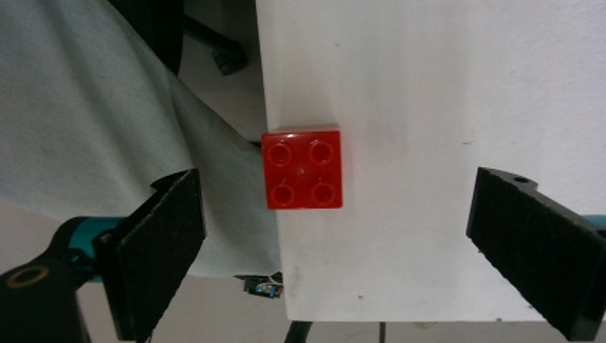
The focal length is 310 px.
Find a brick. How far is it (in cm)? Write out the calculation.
Pixel: (302, 167)
Endpoints: (300, 128), (303, 208)
Apparent span = √((303 − 300)² + (208 − 128)²) = 80 px
Actual span ≈ 3.3 cm
Distance = focal length × actual span / apparent span = 310 × 3.3 / 80 = 12.8 cm
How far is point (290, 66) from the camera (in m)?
0.152
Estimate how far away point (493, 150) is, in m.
0.154
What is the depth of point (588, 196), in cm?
15.7
